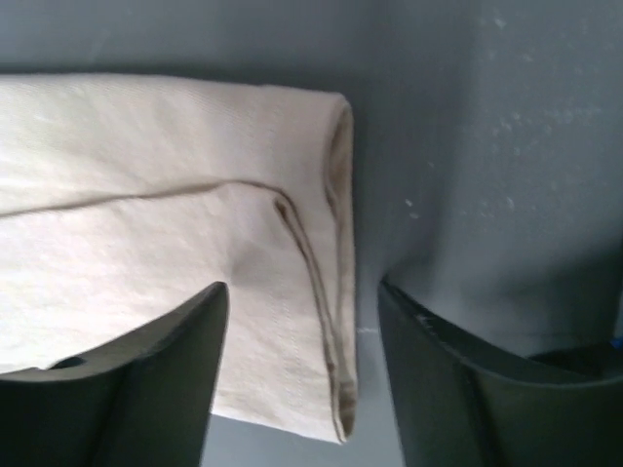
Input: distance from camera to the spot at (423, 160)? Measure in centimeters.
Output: 12 cm
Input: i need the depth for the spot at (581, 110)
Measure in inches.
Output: 4 in
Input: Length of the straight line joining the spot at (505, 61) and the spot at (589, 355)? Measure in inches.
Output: 4 in
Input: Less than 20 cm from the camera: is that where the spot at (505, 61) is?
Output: Yes
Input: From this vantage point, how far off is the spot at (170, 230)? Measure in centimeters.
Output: 15 cm
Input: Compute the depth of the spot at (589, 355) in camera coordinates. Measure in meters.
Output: 0.11 m
